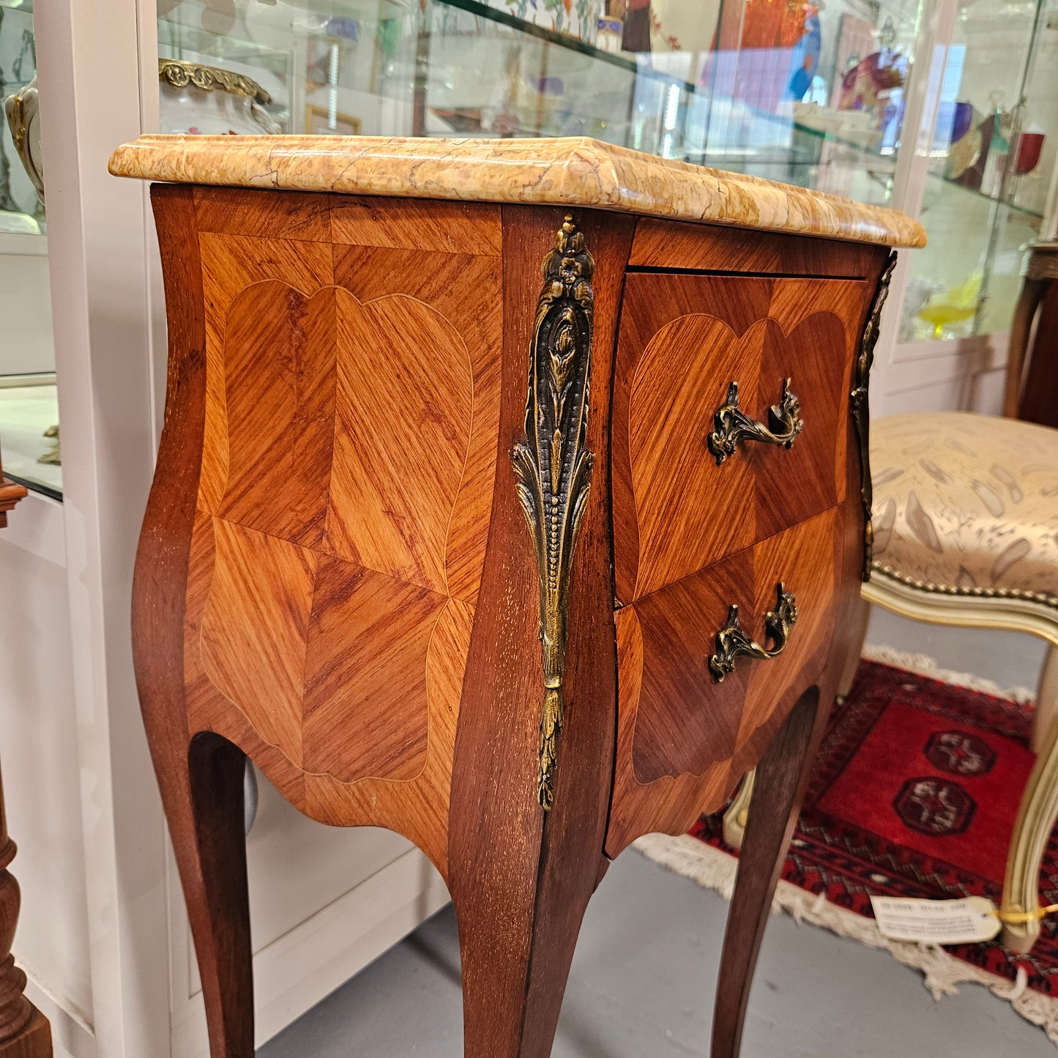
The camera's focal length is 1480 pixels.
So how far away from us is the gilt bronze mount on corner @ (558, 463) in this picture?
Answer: I'd say 0.643m.
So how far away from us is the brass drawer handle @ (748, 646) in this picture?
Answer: I'd say 0.795m.
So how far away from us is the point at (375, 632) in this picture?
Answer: I'd say 0.726m.
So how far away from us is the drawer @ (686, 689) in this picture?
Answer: I'd say 0.760m.
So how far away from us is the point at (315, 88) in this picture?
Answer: I'd say 0.982m.
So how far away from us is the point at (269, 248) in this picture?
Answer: I'd say 0.730m.
